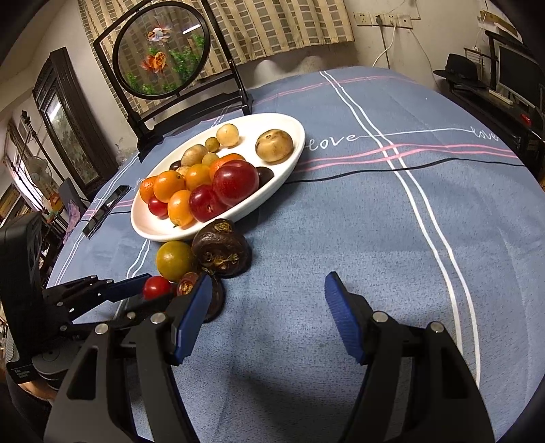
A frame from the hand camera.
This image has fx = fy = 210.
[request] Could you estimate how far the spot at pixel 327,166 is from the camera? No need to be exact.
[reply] 21 centimeters
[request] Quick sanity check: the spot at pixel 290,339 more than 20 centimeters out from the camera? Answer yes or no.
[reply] no
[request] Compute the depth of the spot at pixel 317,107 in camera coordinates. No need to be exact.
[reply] 33 centimeters
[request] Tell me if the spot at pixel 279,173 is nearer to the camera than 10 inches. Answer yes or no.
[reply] yes
